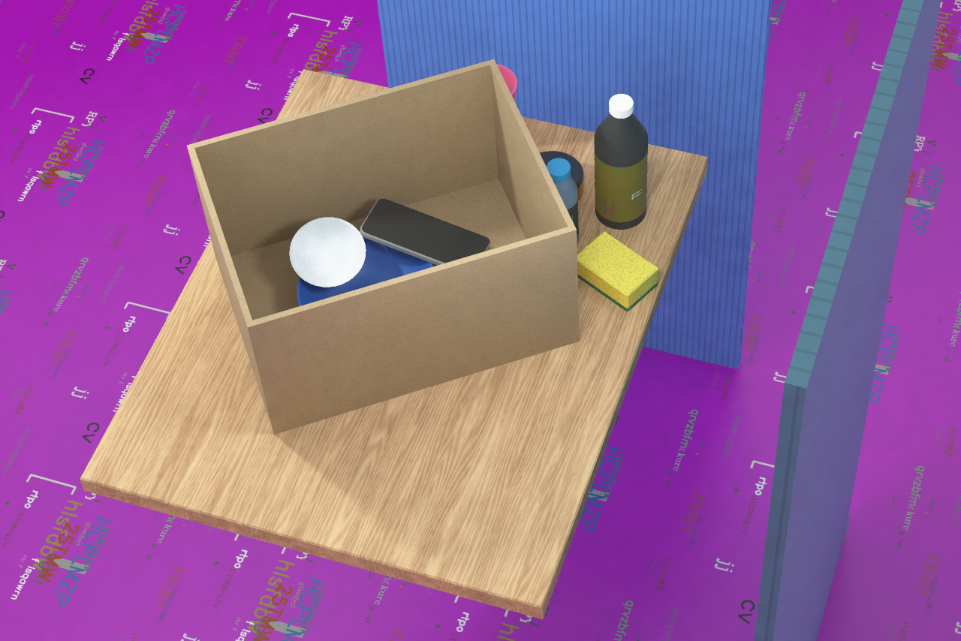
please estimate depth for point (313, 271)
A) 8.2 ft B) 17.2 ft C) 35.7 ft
A
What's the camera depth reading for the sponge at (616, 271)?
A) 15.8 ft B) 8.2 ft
B
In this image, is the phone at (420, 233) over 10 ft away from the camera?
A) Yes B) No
B
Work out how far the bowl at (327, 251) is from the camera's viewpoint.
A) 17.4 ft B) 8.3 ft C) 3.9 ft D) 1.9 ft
B
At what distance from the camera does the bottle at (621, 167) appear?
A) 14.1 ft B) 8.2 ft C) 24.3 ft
B
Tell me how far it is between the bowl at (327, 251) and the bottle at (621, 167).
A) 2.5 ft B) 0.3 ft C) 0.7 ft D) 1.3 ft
D
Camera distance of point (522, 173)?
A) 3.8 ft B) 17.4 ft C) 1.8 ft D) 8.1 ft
D
